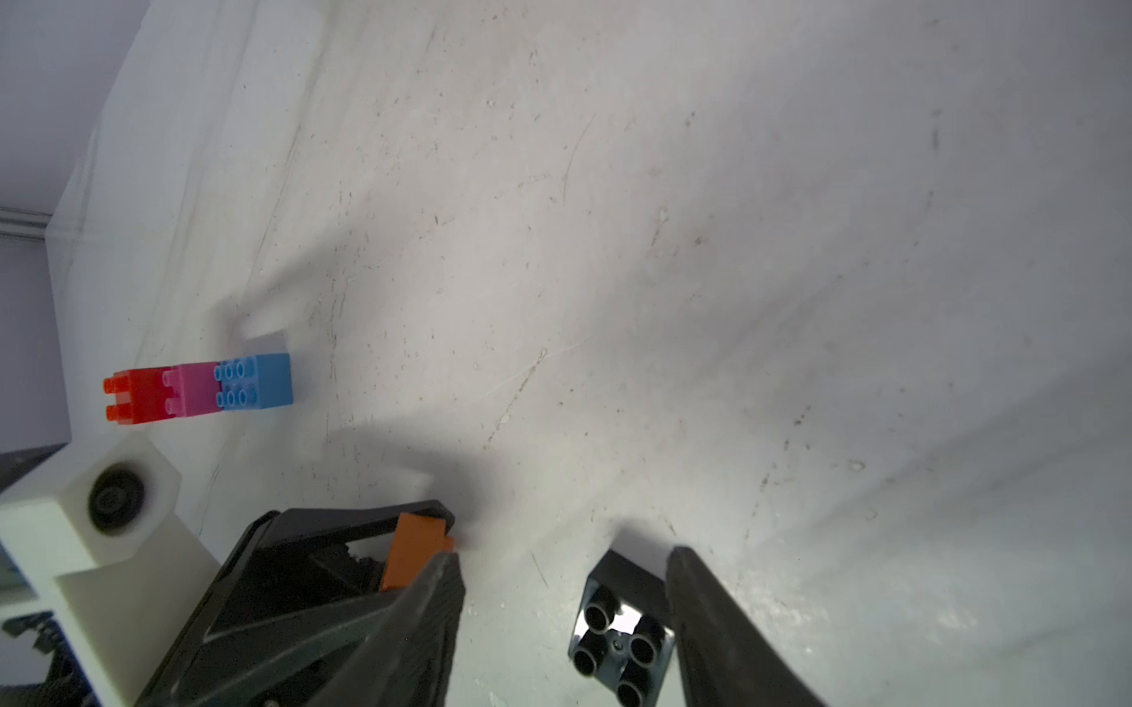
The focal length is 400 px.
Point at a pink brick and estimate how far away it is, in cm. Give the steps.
Position in the image: (190, 379)
Opposite edges: (189, 364), (195, 414)
Apparent size = √((195 - 189)² + (414 - 364)²) = 50 px
Real size ≈ 3.0 cm
Distance from the camera = focal length · real size / apparent size = 400 · 3.0 / 50 = 24.0 cm
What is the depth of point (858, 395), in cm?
11.3
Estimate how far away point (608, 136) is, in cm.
14.7
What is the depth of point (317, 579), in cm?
18.1
